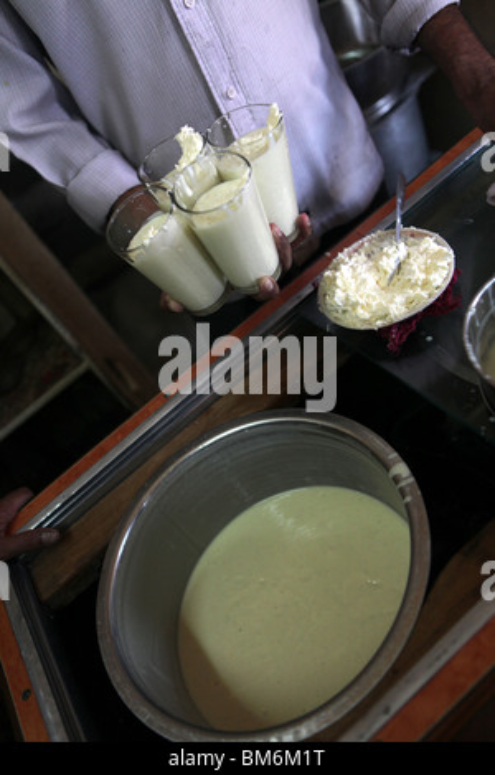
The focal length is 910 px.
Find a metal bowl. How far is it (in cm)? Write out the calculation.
Position in the image: (200, 520)
Edge pixels: (111, 678), (368, 431)
Apparent size = √((368 - 111)² + (678 - 431)²) = 356 px
Physical size ≈ 36.5 cm
Distance = focal length × physical size / apparent size = 910 × 36.5 / 356 = 93.3 cm
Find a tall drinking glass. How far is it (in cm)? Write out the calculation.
Position in the image: (228, 218)
Edge pixels: (200, 157), (258, 289)
Apparent size = √((258 - 200)² + (289 - 157)²) = 144 px
Physical size ≈ 14.8 cm
Distance = focal length × physical size / apparent size = 910 × 14.8 / 144 = 93.5 cm
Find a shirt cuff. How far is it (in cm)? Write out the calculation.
Position in the image: (99, 187)
Edge pixels: (81, 216), (121, 155)
Apparent size = √((121 - 81)² + (216 - 155)²) = 73 px
Physical size ≈ 9.2 cm
Distance = focal length × physical size / apparent size = 910 × 9.2 / 73 = 114.7 cm
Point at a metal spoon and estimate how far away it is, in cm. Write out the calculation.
Position in the image: (398, 226)
Edge pixels: (388, 284), (401, 173)
Apparent size = √((401 - 388)² + (284 - 173)²) = 112 px
Physical size ≈ 12.5 cm
Distance = focal length × physical size / apparent size = 910 × 12.5 / 112 = 101.6 cm
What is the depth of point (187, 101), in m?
1.11
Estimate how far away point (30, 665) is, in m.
0.86
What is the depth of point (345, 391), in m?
1.01
